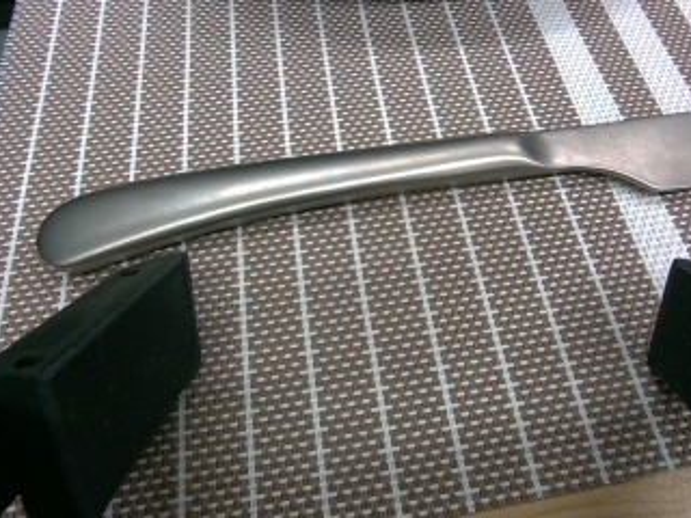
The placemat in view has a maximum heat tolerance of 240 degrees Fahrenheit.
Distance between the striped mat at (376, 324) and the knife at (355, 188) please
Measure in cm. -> 3.2 cm
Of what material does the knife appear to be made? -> Brushed metal
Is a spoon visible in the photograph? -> No, a spoon is not visible in the photograph.
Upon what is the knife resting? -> On a striped woven mat
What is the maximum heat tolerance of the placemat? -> 240 degrees Fahrenheit
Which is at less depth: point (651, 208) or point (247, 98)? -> Point (651, 208)
